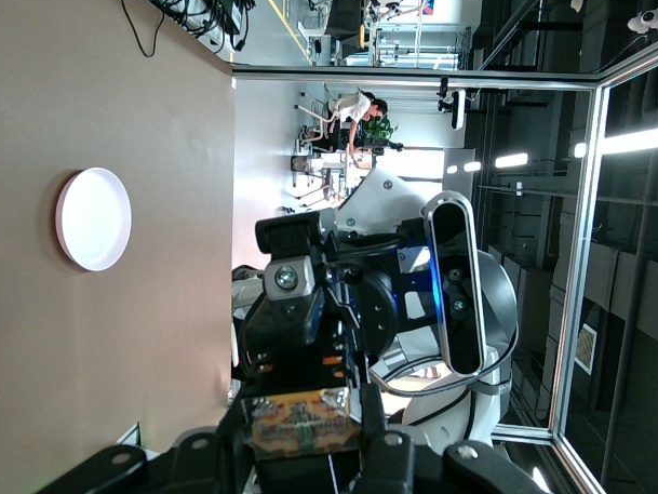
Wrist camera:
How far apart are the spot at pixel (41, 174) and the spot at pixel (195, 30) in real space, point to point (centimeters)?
Approx. 63.0 cm
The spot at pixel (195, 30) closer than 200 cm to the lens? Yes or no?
Yes
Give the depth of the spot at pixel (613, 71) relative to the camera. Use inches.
Approx. 44.5 in
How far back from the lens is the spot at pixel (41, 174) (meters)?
Approx. 0.639 m
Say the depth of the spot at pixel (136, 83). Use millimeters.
Approx. 864 mm
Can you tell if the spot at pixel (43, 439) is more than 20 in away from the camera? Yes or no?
Yes
